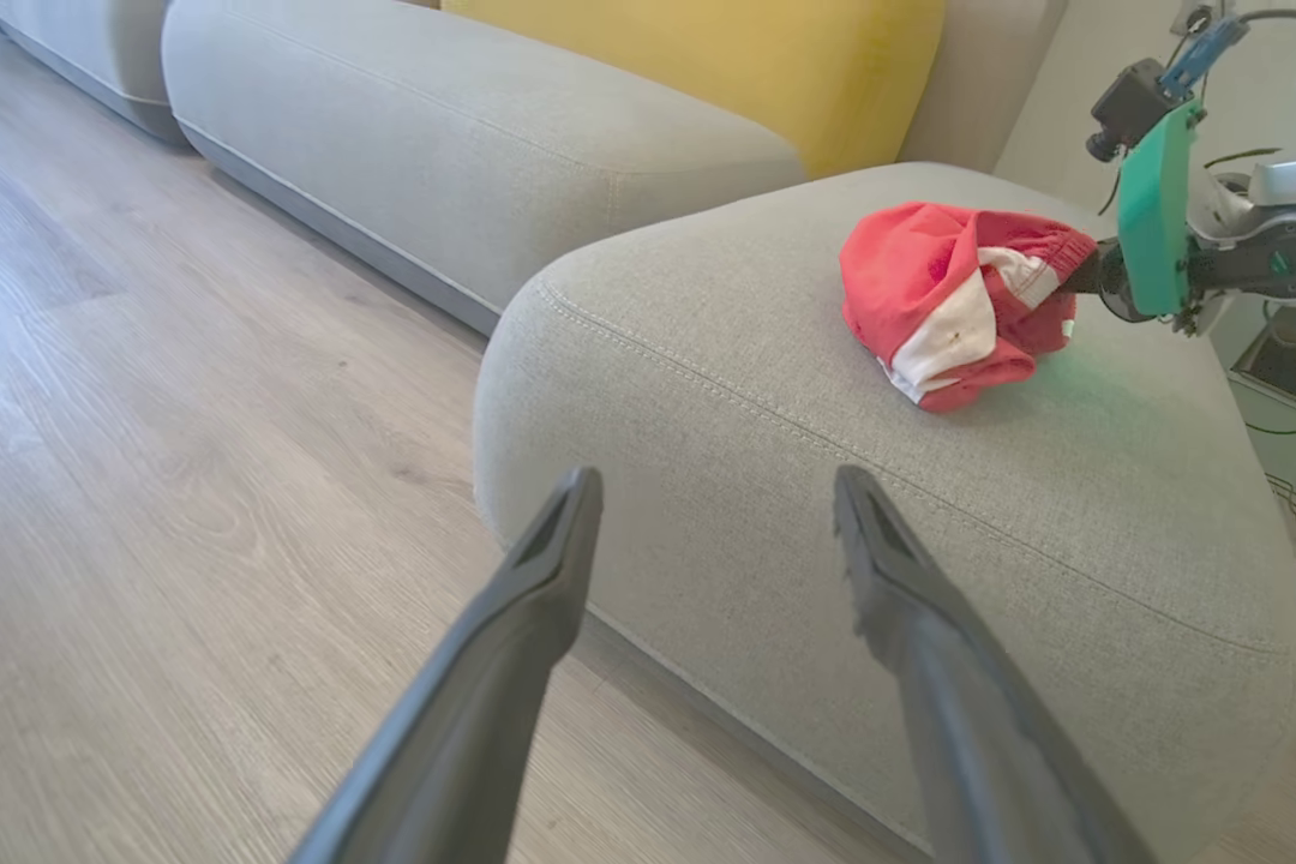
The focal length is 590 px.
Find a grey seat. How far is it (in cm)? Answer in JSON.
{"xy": [1109, 504], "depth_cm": 29.7}
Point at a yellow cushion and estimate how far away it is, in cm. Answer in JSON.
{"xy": [737, 60], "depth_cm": 102.7}
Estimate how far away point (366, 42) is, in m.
0.815
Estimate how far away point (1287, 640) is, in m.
0.271
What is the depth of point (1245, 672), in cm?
26.3
